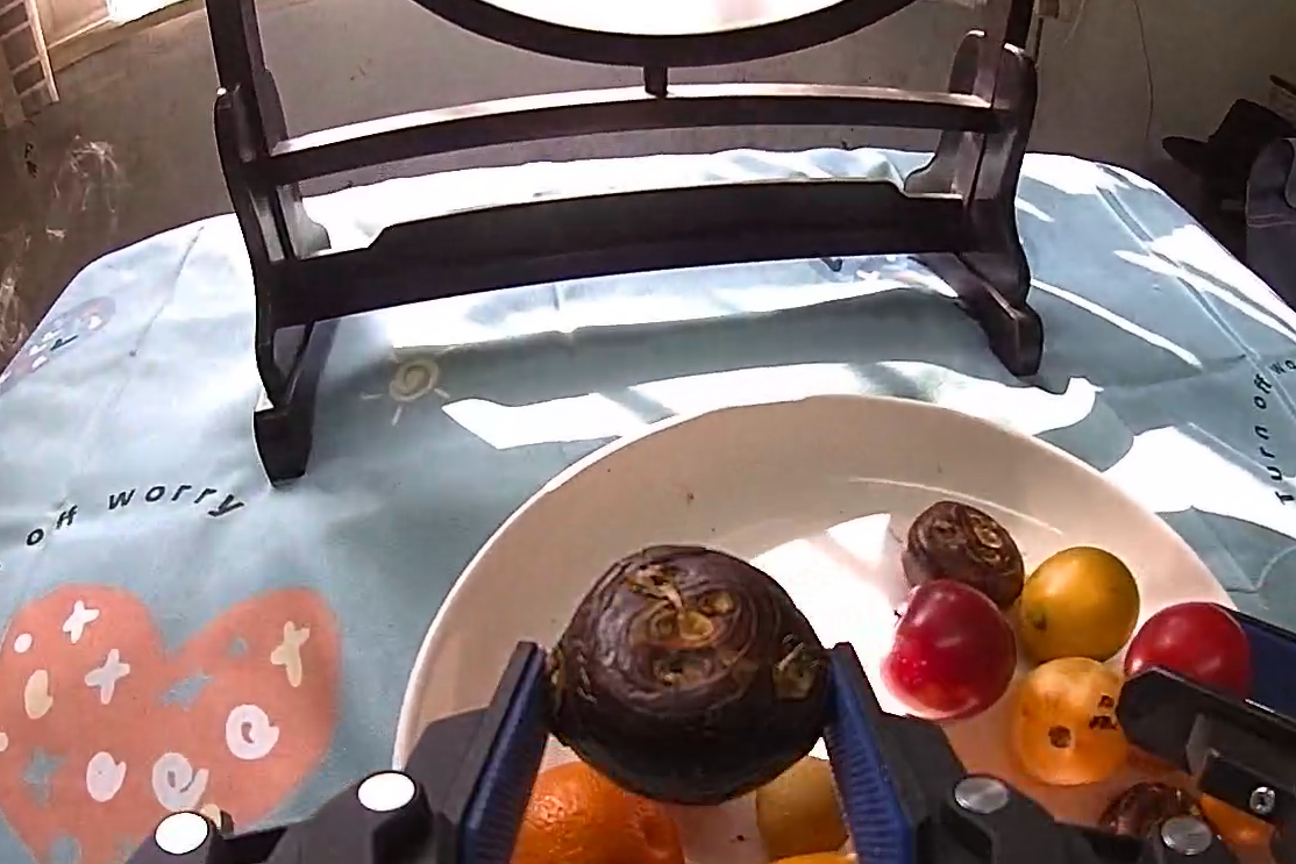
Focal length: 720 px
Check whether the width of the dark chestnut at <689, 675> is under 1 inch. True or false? False
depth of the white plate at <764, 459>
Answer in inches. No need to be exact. 10 inches
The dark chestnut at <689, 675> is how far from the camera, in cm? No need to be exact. 10 centimetres
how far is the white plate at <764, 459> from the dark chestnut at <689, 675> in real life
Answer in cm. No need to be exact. 15 centimetres
